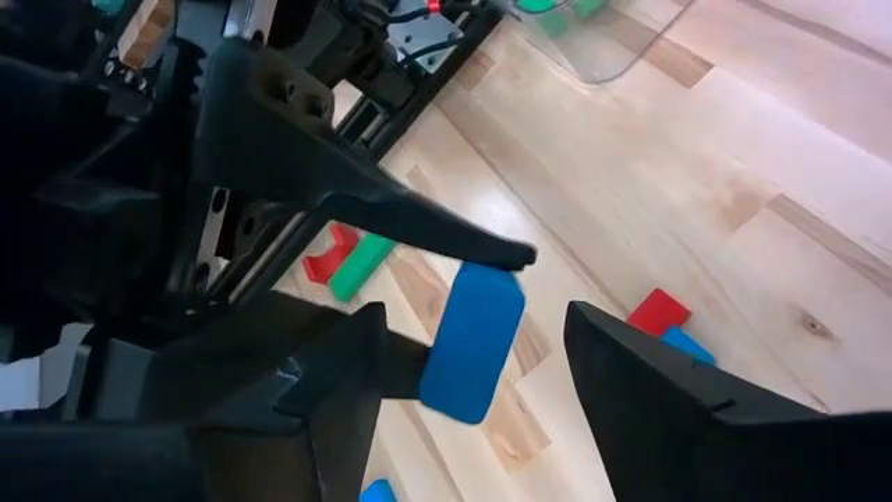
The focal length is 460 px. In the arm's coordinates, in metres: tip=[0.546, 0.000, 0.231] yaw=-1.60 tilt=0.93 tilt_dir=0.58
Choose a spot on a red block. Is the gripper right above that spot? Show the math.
Red block: at (661, 314)
Spot straight below the gripper: (487, 324)
Error right in the picture ≈ -0.005 m (measured in the arm's xy plane; from this camera angle, the point appears right of the landing spot)
Error up in the picture ≈ 0.041 m
Picture right, in the arm's axes = (cos(yaw), sin(yaw)) = (cos(-1.60), sin(-1.60)) = (-0.029, -1.000)
Picture up, in the arm's axes = (-sin(yaw), cos(yaw)) = (1.000, -0.029)
Move = error right * picture right + error up * picture up = -0.005 * (-0.029, -1.000) + 0.041 * (1.000, -0.029) = (0.041, 0.004) m
Goal = tip + move = (0.546, 0.000) + (0.041, 0.004) = (0.587, 0.004) m
Length of the move = sqrt(0.041^2 + 0.004^2) = 0.041 m
Lined up (within 0.02 m)? 0.041 >= 0.02, so no
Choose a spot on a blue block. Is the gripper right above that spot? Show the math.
Blue block: at (484, 304)
Spot straight below the gripper: (487, 324)
Error right in the picture ≈ 0.008 m
Error up in the picture ≈ 0.001 m
Picture right, in the arm's axes = (cos(yaw), sin(yaw)) = (cos(-1.60), sin(-1.60)) = (-0.029, -1.000)
Picture up, in the arm's axes = (-sin(yaw), cos(yaw)) = (1.000, -0.029)
Move = error right * picture right + error up * picture up = 0.008 * (-0.029, -1.000) + 0.001 * (1.000, -0.029) = (0.001, -0.008) m
Goal = tip + move = (0.546, 0.000) + (0.001, -0.008) = (0.547, -0.008) m
Length of the move = sqrt(0.001^2 + (-0.008)^2) = 0.008 m
Lined up (within 0.02 m)? 0.008 < 0.02, so yes
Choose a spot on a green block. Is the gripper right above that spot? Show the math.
Green block: at (370, 253)
Spot straight below the gripper: (487, 324)
Error right in the picture ≈ -0.261 m
Error up in the picture ≈ 0.133 m
Picture right, in the arm's axes = (cos(yaw), sin(yaw)) = (cos(-1.60), sin(-1.60)) = (-0.029, -1.000)
Picture up, in the arm's axes = (-sin(yaw), cos(yaw)) = (1.000, -0.029)
Move = error right * picture right + error up * picture up = -0.261 * (-0.029, -1.000) + 0.133 * (1.000, -0.029) = (0.141, 0.257) m
Goal = tip + move = (0.546, 0.000) + (0.141, 0.257) = (0.687, 0.257) m
Length of the move = sqrt(0.141^2 + 0.257^2) = 0.293 m
Lined up (within 0.02 m)? 0.293 >= 0.02, so no
